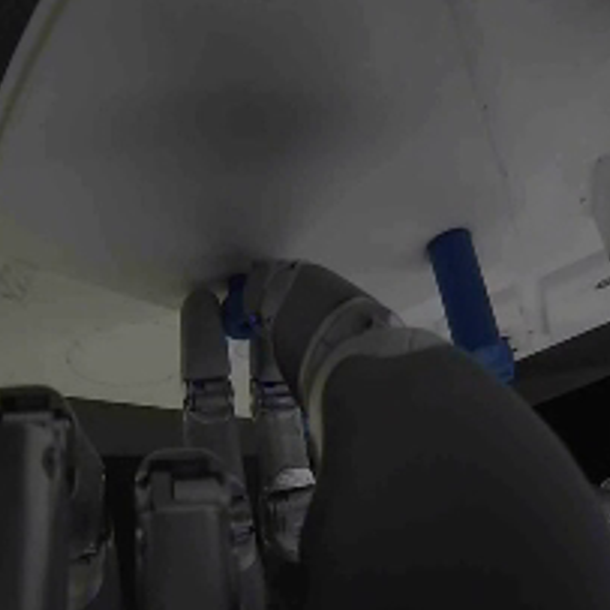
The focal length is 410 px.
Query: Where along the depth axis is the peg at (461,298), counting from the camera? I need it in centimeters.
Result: Roughly 12.3 centimeters
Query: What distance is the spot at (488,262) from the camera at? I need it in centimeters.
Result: Roughly 15.3 centimeters
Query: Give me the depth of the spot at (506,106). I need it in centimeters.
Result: Roughly 10.4 centimeters
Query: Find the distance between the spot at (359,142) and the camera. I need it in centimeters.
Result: Roughly 9.2 centimeters
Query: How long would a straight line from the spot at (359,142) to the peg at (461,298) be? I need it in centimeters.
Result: Roughly 5.6 centimeters
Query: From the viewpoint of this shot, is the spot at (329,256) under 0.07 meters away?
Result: No
